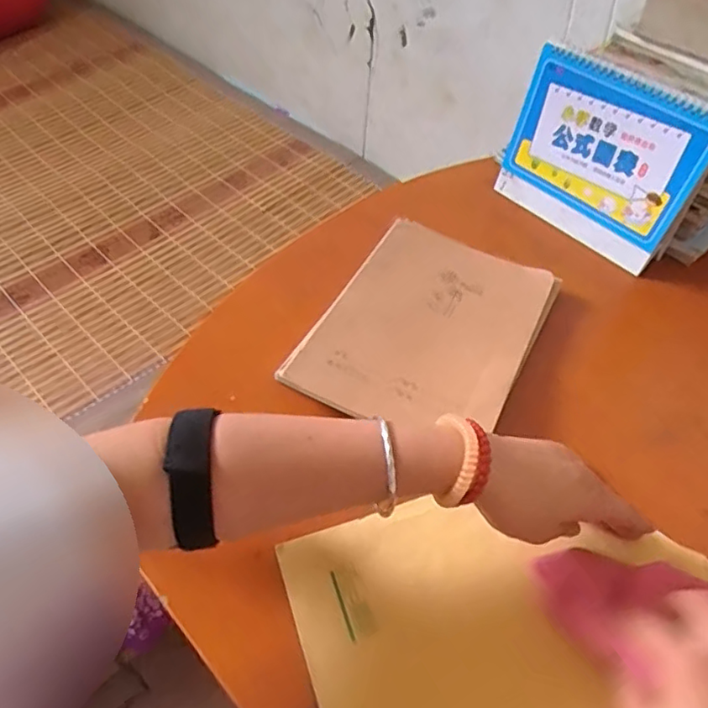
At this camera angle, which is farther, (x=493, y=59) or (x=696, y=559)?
(x=493, y=59)

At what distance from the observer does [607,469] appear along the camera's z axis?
0.482m

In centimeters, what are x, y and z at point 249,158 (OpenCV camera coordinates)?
(-21.8, -41.1, 123.8)

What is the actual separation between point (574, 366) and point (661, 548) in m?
0.182

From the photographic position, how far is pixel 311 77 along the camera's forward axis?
1316mm

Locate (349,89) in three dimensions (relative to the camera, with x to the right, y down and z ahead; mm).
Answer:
(-8, -558, 1242)

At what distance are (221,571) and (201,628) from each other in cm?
3.8

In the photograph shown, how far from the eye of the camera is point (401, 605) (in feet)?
1.303

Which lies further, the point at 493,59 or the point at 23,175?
the point at 23,175

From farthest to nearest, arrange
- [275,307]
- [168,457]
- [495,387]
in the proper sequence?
[275,307]
[495,387]
[168,457]

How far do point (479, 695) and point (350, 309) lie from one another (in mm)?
333

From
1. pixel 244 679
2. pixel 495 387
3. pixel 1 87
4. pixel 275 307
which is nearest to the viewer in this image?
pixel 244 679

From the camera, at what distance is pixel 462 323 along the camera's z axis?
1.839ft

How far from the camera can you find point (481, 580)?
399 millimetres

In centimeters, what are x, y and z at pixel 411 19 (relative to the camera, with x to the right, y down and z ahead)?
(9.9, -57.0, 100.5)

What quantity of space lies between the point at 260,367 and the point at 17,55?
3.745ft

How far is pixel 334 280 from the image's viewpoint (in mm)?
630

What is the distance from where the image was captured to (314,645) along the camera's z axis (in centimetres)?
38.5

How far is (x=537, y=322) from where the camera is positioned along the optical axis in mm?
567

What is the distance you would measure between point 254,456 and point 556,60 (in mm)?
536

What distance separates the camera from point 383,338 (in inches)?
21.18

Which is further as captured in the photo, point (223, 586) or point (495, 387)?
point (495, 387)

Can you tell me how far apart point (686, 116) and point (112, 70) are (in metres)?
1.278
